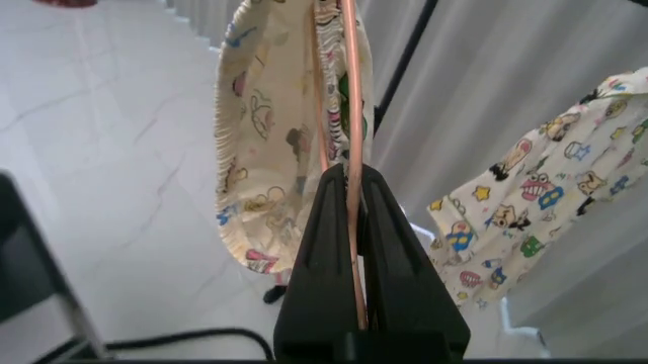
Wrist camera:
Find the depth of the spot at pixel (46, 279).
approx. 32.8 centimetres
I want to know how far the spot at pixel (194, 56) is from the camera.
approx. 224.1 centimetres
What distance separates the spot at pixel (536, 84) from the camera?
approx. 104.9 centimetres
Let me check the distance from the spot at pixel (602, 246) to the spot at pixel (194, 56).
approx. 240.9 centimetres
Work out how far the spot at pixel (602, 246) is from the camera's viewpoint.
approx. 103.4 centimetres
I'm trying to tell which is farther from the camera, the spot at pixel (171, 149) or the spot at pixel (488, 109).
the spot at pixel (171, 149)
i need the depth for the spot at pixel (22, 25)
approx. 192.0 centimetres
